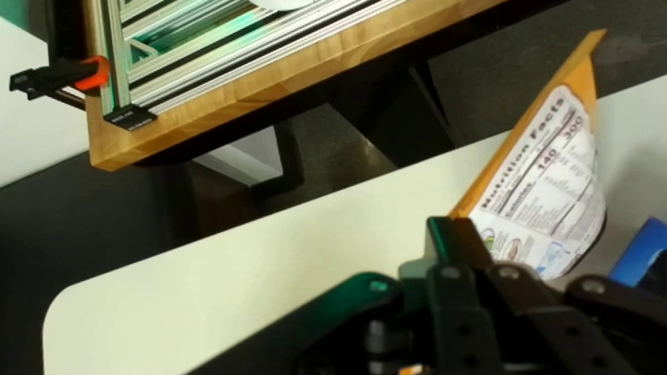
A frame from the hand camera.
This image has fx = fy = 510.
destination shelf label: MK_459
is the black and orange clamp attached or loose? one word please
attached
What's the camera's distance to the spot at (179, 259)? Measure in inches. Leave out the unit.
18.9
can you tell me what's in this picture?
a dark gripper reaches over a pale table with an orange package and something blue on it, near a wooden-edged surface holding a metal frame.
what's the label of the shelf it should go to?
it should go to the shelf labelled MK_459.
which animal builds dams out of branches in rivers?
a beaver
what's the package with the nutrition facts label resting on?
it's resting on a pale white table.
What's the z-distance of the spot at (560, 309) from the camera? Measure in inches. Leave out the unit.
4.0
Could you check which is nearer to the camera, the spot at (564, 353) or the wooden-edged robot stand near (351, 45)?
spot at (564, 353)
